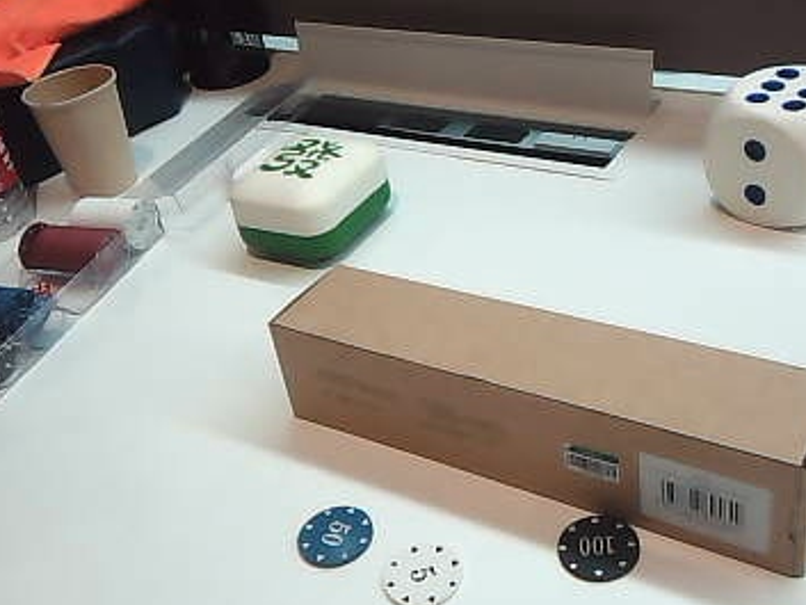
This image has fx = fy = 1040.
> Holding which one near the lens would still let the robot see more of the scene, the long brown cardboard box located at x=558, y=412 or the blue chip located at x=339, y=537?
the blue chip
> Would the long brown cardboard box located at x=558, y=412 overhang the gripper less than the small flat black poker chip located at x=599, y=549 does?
no
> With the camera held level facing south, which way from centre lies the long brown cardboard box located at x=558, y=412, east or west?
west
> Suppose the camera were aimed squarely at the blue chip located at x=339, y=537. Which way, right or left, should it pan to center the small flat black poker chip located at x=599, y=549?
right
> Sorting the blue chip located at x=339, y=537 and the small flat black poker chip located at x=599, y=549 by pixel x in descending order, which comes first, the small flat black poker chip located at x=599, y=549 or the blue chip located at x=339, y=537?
the small flat black poker chip
